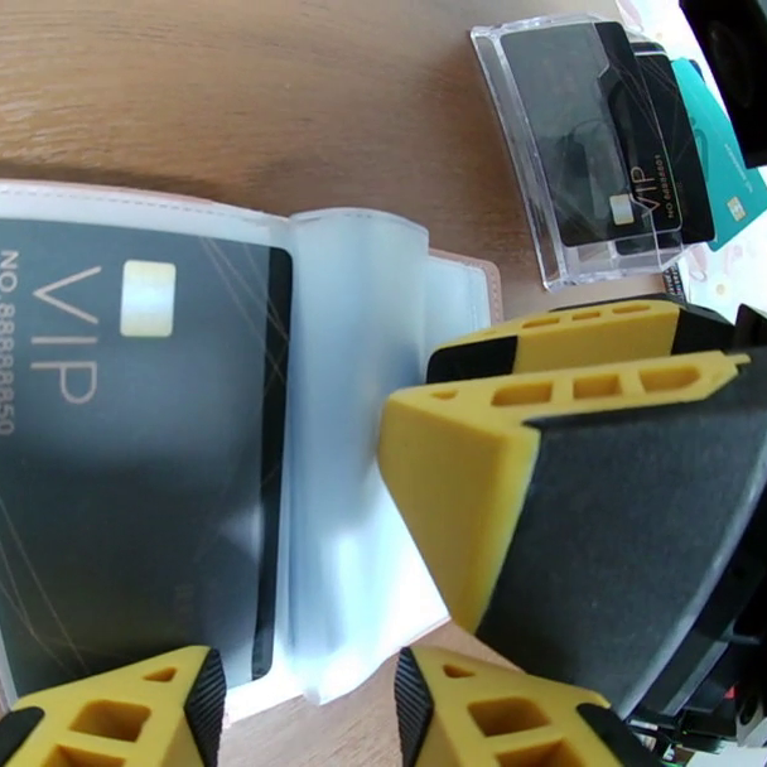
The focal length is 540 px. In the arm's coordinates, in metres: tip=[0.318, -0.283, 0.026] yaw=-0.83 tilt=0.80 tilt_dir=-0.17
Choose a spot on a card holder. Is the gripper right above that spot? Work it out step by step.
Card holder: pixel (376, 302)
Where the gripper would land: (299, 641)
Error right in the image ≈ 0.011 m
Error up in the image ≈ 0.066 m
Image right, in the arm's axes = (cos(yaw), sin(yaw)) = (cos(-0.83), sin(-0.83)) = (0.675, -0.738)
Image up, in the arm's axes = (-sin(yaw), cos(yaw)) = (0.738, 0.675)
Move = error right * image right + error up * image up = 0.011 * (0.675, -0.738) + 0.066 * (0.738, 0.675) = (0.056, 0.036) m
Target = tip + move = (0.318, -0.283) + (0.056, 0.036) = (0.374, -0.247) m
Distance to move = sqrt(0.056^2 + 0.036^2) = 0.067 m
Lined up (within 0.02 m)? 0.067 >= 0.02, so no
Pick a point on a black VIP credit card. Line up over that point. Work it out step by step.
Black VIP credit card: pixel (130, 347)
Where the gripper would land: (299, 641)
Error right in the image ≈ -0.032 m
Error up in the image ≈ 0.056 m
Image right, in the arm's axes = (cos(yaw), sin(yaw)) = (cos(-0.83), sin(-0.83)) = (0.675, -0.738)
Image up, in the arm's axes = (-sin(yaw), cos(yaw)) = (0.738, 0.675)
Move = error right * image right + error up * image up = -0.032 * (0.675, -0.738) + 0.056 * (0.738, 0.675) = (0.020, 0.061) m
Target = tip + move = (0.318, -0.283) + (0.020, 0.061) = (0.338, -0.222) m
Distance to move = sqrt(0.020^2 + 0.061^2) = 0.064 m
Lined up before moving (within 0.02 m)? 0.064 >= 0.02, so no
